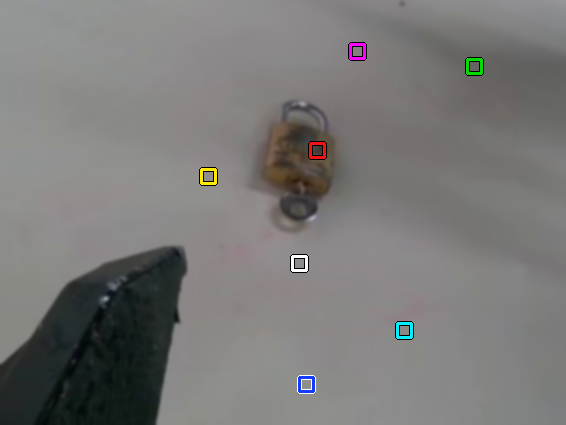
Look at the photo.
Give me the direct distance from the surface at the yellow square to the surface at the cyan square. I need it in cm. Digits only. 7.5
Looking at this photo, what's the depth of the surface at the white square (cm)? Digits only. 16.8
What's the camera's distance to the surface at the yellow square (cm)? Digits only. 18.2
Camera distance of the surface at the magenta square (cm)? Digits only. 24.5
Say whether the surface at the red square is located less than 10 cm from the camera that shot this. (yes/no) no
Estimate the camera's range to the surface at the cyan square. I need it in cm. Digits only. 16.0
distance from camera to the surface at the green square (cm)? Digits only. 26.0
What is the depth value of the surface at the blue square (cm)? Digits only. 14.0
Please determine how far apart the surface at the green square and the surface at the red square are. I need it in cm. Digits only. 11.2
